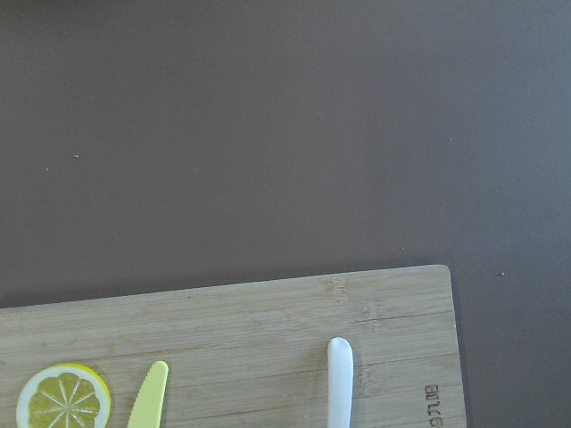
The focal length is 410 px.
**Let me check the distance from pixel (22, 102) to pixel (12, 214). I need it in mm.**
82

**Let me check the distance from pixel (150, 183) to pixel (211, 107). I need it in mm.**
73

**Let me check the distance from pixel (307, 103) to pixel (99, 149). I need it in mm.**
160

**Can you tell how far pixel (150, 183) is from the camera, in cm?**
30.7

